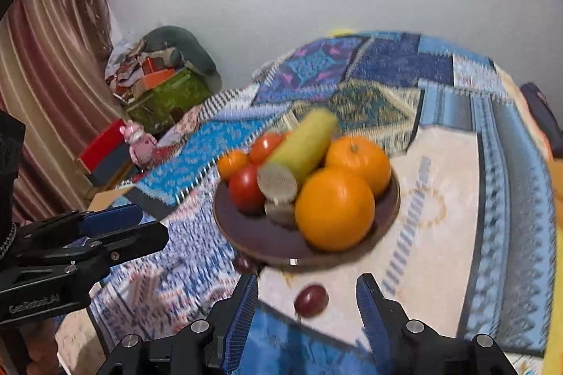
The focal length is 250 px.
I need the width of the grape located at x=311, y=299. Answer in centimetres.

Approx. 2.8 centimetres.

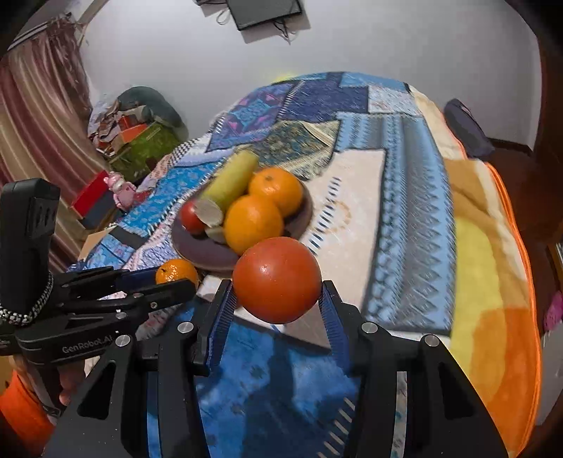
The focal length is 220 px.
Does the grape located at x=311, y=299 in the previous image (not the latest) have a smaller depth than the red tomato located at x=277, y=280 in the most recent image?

No.

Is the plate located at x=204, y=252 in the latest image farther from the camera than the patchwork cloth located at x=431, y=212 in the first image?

Yes.

